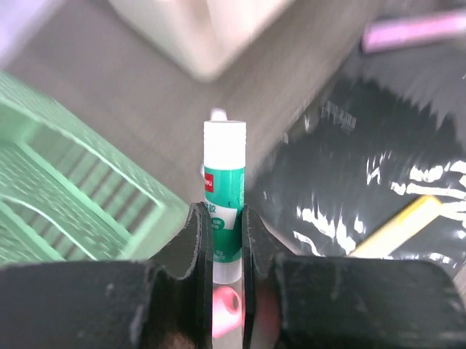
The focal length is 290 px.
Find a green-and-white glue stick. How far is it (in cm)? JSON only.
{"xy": [223, 136], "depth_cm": 12.4}
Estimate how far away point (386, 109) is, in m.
0.339
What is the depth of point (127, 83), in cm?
39.7
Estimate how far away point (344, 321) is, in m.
0.030
